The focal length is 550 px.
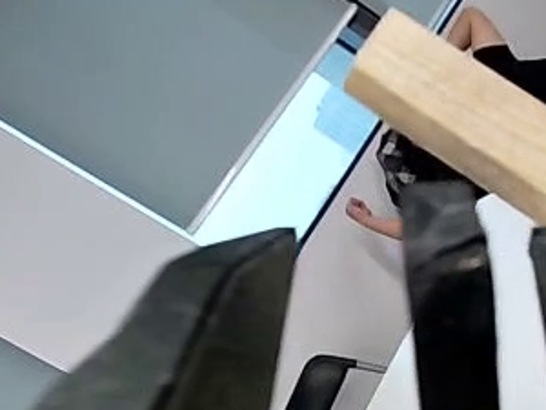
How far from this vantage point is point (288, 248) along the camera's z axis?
0.10 metres

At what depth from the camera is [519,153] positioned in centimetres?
16.5

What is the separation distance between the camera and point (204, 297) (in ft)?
0.24

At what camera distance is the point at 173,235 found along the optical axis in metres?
1.69

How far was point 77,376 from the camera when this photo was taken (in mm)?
66

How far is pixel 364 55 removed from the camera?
0.18 metres

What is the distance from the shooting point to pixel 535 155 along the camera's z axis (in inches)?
6.49
